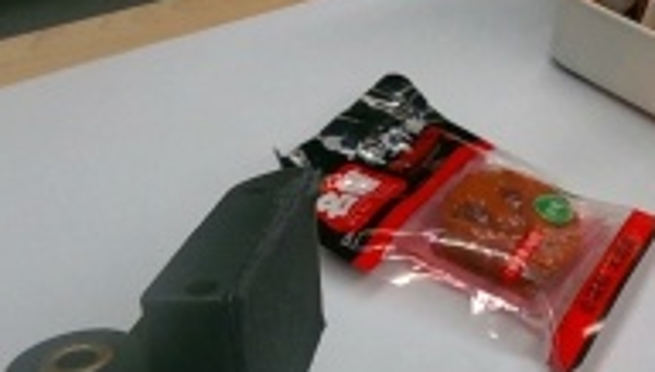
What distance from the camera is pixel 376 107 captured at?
1.207 ft

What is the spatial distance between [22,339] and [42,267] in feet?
0.114

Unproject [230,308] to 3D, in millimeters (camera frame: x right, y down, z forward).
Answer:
(-9, 13, 77)

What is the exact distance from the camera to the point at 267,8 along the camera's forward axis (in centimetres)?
48.4

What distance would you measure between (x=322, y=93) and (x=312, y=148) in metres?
0.064

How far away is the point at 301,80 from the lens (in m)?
0.413

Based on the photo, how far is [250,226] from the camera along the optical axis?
93 millimetres

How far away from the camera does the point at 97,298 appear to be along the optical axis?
289 millimetres

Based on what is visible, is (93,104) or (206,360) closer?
(206,360)

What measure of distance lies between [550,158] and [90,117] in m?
0.223

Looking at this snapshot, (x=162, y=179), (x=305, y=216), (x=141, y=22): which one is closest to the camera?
(x=305, y=216)

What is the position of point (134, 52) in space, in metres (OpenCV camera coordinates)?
(-0.098, -0.069, 0.426)

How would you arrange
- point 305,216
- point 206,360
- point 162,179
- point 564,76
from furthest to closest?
point 564,76 > point 162,179 > point 305,216 > point 206,360

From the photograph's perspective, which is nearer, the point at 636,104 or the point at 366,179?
the point at 366,179

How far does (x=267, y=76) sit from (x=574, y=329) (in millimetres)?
222

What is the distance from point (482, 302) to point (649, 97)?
183 mm

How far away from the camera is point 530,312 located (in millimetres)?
278

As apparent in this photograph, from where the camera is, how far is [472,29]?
471 millimetres

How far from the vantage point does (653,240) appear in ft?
1.004

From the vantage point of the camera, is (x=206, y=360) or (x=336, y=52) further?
(x=336, y=52)

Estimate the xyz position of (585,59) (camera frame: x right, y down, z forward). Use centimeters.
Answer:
(14.8, -7.3, 41.5)

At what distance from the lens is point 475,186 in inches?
12.55

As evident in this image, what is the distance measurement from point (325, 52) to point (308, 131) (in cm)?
7.7
